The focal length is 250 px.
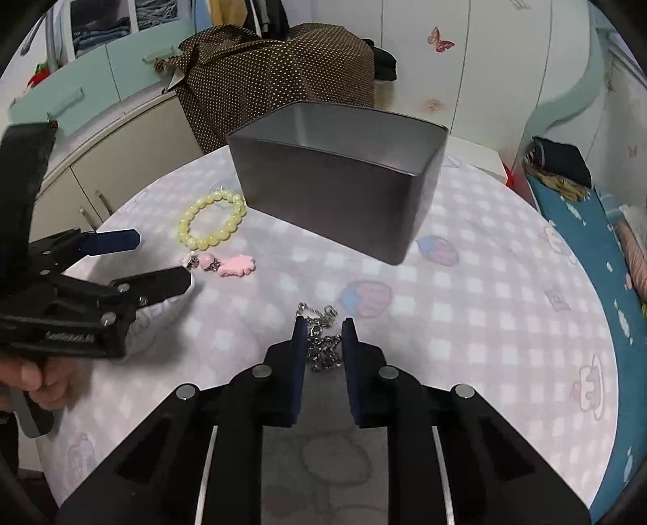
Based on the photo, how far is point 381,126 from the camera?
0.180 meters

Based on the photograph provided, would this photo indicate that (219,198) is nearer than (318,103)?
No

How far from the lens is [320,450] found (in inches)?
3.70

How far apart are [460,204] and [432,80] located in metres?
1.116

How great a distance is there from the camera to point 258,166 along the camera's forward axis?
0.162 meters

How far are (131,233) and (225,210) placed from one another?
0.093 metres

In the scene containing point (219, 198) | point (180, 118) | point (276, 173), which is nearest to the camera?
point (276, 173)

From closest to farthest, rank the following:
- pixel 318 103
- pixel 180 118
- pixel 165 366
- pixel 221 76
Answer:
pixel 165 366 < pixel 318 103 < pixel 221 76 < pixel 180 118

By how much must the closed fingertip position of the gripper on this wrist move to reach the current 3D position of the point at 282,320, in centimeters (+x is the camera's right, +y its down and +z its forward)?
(-2.4, -0.4, 1.1)

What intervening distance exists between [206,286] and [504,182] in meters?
1.102

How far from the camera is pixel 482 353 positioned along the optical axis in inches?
4.57

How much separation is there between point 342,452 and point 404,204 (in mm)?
127

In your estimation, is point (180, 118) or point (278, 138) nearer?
point (278, 138)

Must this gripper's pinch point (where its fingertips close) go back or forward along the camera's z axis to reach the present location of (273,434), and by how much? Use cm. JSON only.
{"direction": "back", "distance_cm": 3.0}

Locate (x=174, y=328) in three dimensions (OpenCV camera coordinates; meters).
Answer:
(-0.097, 0.043, 0.138)

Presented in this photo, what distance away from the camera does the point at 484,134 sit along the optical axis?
36.44 inches

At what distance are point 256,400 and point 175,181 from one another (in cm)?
29.1

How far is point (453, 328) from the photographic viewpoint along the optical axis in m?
0.128

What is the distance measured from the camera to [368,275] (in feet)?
0.512

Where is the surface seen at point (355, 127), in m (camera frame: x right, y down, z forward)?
(0.028, -0.119, 0.194)

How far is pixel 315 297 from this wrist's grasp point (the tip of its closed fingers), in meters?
0.026

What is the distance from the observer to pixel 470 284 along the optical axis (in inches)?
5.72

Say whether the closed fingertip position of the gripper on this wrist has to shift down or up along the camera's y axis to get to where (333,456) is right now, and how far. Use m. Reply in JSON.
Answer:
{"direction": "down", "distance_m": 0.055}

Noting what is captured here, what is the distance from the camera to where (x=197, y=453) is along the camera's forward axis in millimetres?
47

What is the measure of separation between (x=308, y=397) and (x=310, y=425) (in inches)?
0.59

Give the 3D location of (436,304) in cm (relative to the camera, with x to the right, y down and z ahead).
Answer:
(6.9, 2.5, 13.9)

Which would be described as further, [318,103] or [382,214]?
[318,103]
